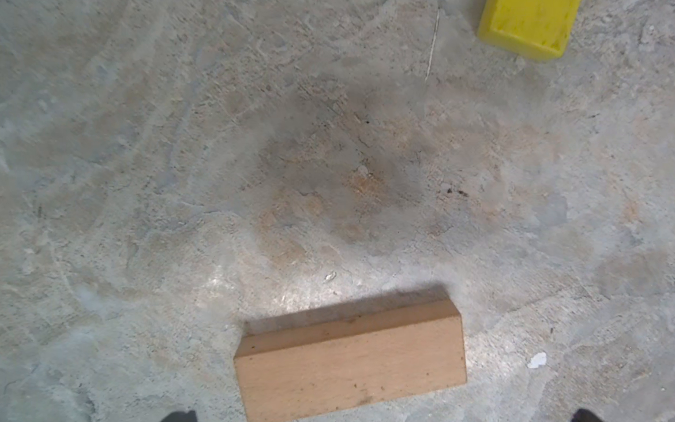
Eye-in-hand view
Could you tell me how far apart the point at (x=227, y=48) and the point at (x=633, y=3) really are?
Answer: 14.9 cm
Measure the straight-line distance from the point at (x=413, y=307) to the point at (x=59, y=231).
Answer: 13.3 cm
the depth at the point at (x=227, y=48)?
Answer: 13.7 cm
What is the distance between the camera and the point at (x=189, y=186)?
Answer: 14.6 cm
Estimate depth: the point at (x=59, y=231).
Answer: 15.0 cm
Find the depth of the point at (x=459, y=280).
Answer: 15.4 cm
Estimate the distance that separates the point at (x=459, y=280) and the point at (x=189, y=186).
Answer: 10.9 cm
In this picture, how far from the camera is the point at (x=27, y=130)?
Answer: 14.3 cm
